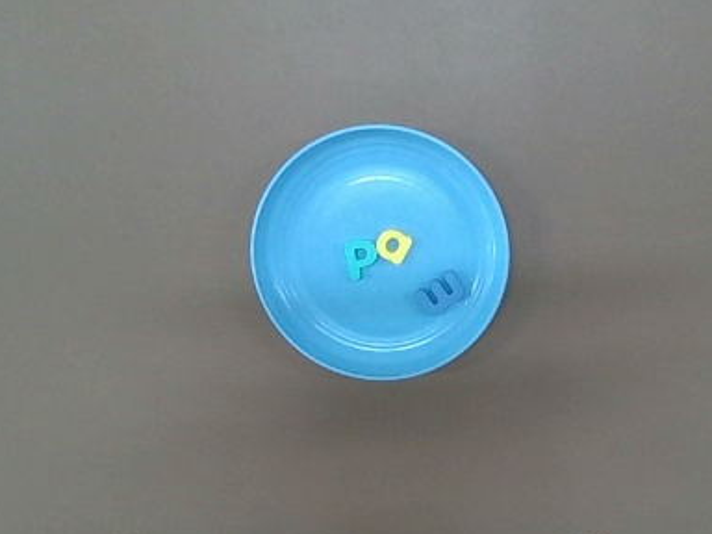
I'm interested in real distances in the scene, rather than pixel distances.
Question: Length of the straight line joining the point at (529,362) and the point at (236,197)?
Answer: 27.0cm

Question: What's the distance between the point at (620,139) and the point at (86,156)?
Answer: 41.7cm

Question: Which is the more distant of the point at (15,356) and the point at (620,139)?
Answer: the point at (15,356)

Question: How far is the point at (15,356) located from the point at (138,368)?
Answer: 10.5cm

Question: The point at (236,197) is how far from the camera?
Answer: 57.8cm

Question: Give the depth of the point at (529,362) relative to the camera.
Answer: 57.7cm

